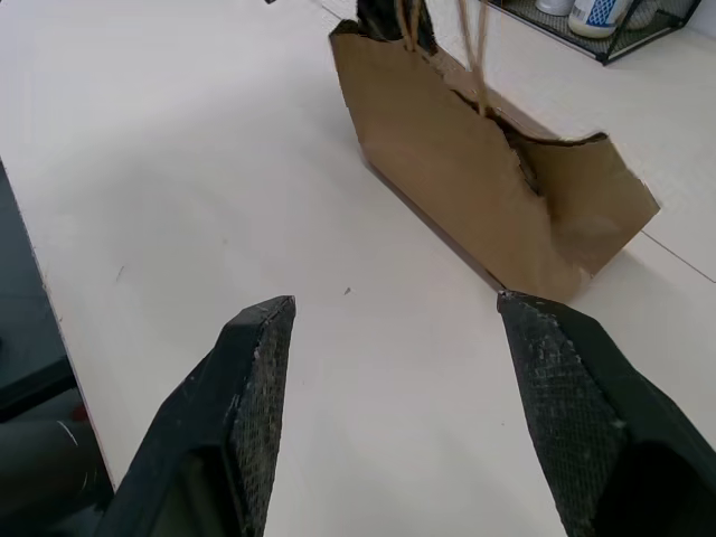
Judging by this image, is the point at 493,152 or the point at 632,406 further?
the point at 493,152

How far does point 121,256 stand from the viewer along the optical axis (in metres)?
0.304

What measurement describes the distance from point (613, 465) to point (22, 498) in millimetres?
478

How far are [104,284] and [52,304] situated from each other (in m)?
0.033

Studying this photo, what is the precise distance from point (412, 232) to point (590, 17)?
16.38 inches

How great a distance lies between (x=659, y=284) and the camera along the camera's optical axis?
1.031ft

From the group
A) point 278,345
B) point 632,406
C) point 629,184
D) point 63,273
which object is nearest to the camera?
point 632,406

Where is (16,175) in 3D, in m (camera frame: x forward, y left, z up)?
(0.351, 0.270, 0.073)

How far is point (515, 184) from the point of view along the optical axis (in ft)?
0.753

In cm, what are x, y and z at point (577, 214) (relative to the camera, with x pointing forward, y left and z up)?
(23.4, -12.0, 2.7)

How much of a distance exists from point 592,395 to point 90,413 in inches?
10.09

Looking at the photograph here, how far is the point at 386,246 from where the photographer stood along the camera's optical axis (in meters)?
0.320

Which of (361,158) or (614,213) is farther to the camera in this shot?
(361,158)

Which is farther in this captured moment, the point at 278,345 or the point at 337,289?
the point at 337,289

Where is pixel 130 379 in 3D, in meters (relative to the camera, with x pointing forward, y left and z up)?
(0.251, 0.127, -0.066)

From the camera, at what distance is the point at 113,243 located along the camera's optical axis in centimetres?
31.1

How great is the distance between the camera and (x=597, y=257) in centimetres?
26.9

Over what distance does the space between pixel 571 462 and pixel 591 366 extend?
0.016 meters

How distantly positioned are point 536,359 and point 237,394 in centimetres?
5.4

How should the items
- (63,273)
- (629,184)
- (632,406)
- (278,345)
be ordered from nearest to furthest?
(632,406)
(278,345)
(629,184)
(63,273)

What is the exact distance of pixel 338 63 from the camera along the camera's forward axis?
1.026ft

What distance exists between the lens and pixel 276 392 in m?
0.083

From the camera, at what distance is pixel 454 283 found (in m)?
0.302
